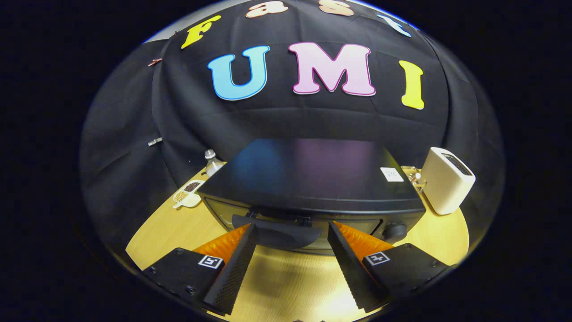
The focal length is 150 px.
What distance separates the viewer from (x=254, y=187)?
18.9 cm

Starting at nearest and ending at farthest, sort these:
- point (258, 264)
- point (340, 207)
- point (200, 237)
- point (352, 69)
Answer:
point (340, 207)
point (258, 264)
point (200, 237)
point (352, 69)

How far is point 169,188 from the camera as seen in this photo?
0.764 m

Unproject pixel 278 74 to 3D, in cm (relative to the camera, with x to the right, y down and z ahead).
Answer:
(-5.0, -45.4, 50.7)

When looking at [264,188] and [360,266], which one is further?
[264,188]

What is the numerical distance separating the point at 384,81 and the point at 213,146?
945 mm

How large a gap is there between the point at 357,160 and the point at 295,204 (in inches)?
5.45

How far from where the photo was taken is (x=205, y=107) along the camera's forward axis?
606mm

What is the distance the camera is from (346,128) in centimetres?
59.3

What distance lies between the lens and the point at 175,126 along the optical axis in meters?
0.649

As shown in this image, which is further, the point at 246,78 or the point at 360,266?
the point at 246,78

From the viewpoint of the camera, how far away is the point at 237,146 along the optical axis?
2.367 ft

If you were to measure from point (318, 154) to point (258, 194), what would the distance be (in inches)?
5.39

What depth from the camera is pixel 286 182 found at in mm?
192

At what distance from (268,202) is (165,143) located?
94.4 centimetres

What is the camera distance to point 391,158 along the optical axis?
220 mm

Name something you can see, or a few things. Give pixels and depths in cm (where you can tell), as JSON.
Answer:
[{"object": "wooden table", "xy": [286, 281]}, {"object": "toaster oven", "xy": [313, 187], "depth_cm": 17.7}]

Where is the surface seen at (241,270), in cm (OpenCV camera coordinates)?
(-3.5, 8.6, 7.5)
